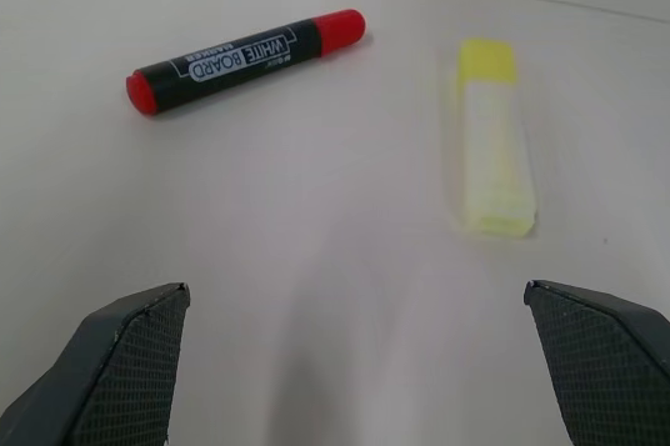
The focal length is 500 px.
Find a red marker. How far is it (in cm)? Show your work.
Location: (244, 59)
Edges: (240, 39), (253, 79)
Size in pixels = sqrt((253 - 240)^2 + (79 - 39)^2) = 42 px
True size: about 1.8 cm
Distance = focal length * true size / size in pixels = 500 * 1.8 / 42 = 21.4 cm
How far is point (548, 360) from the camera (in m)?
0.095
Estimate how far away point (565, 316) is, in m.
0.088
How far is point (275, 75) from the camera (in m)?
0.226
